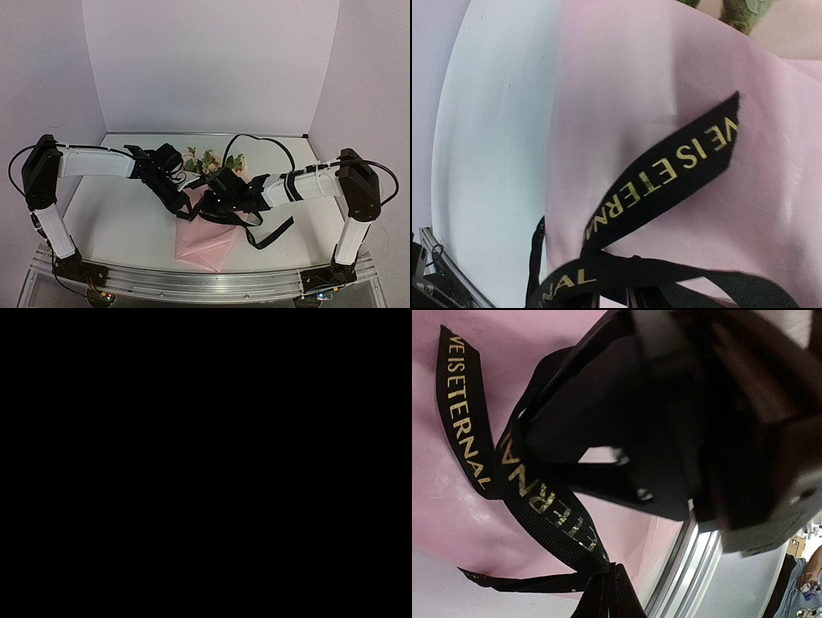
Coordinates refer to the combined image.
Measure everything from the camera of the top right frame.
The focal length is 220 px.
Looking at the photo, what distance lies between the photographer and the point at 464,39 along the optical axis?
15.06 inches

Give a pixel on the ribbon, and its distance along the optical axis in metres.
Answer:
(668, 172), 0.095 metres

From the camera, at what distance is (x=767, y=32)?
11.5 centimetres

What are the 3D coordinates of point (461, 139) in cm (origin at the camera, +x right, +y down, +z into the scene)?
(-26.1, -2.6, 31.9)

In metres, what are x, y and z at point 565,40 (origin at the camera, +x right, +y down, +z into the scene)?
(-0.047, -0.115, 0.199)

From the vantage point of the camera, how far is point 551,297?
6.9 cm

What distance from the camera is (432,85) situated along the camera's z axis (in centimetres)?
40.8

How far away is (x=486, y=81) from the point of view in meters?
0.286

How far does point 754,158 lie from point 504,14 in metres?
0.398

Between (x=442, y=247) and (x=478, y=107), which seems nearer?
(x=478, y=107)

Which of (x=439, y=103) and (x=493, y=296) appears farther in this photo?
(x=439, y=103)

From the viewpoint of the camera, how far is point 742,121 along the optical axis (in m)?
0.086

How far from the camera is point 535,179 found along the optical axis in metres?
0.213

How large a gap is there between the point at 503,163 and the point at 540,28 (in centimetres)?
17.1

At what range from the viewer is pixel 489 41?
0.987 ft

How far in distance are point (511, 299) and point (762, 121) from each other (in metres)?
0.333

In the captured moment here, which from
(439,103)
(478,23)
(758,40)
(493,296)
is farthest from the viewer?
(439,103)

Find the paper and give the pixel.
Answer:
(623,83)

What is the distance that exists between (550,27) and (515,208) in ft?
0.692
